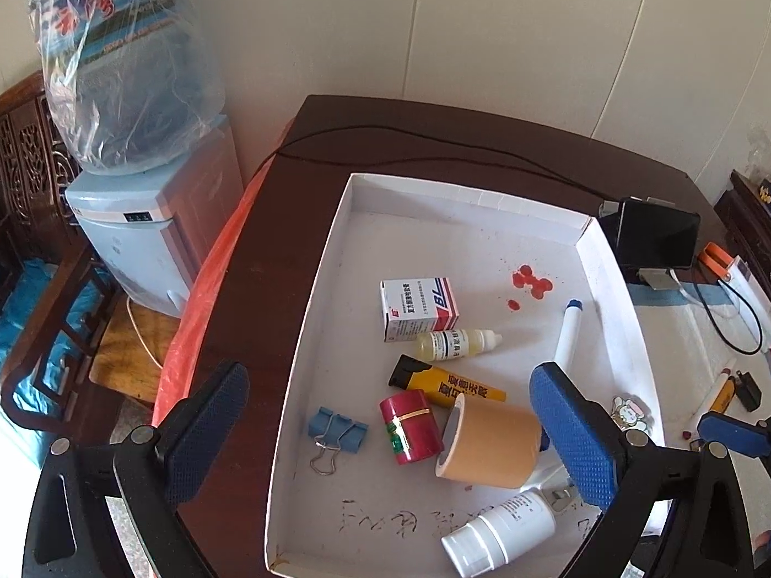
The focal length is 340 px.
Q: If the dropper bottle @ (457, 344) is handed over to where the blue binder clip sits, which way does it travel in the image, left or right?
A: left
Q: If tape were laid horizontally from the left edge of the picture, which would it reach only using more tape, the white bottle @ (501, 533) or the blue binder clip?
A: the white bottle
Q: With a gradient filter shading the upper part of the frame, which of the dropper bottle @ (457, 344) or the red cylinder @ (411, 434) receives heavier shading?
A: the dropper bottle
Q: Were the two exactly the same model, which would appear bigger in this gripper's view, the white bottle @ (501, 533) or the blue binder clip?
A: the white bottle
